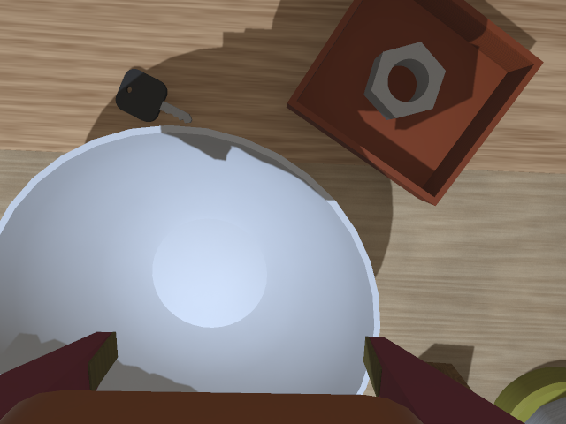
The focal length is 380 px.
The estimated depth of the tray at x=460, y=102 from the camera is 244 millimetres.
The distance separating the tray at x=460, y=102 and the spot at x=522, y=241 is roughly 107 millimetres.
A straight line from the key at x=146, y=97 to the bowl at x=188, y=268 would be 116 millimetres long.
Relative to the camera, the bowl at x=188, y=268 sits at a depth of 261 millimetres.
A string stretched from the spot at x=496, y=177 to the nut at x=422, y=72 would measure 90 millimetres.
